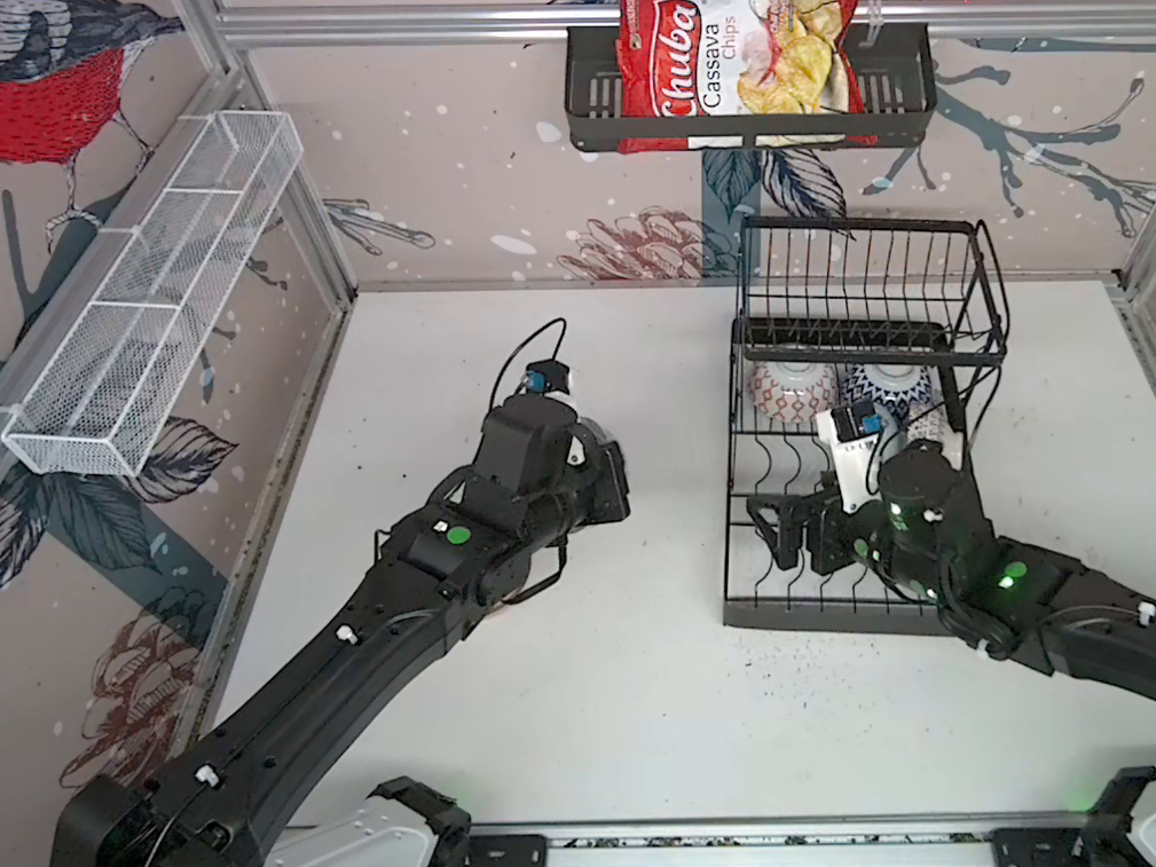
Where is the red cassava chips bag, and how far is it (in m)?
(685, 49), 0.883 m
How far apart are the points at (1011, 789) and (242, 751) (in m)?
0.692
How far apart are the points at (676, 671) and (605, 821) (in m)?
0.153
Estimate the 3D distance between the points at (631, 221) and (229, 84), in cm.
52.0
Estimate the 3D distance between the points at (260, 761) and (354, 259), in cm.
92.1
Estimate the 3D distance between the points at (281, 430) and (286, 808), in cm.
77.6
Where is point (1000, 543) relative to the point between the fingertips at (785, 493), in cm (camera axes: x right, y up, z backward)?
15.1, -1.2, 16.5
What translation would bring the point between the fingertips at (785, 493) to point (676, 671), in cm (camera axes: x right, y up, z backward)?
-10.8, -19.5, -5.3
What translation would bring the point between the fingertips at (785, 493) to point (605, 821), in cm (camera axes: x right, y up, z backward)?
-17.2, -30.2, 3.6
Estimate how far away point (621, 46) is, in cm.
89.2
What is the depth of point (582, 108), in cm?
94.6
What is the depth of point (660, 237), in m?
1.226
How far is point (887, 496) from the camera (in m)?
0.621
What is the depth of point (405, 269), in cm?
125.4
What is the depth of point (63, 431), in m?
0.688
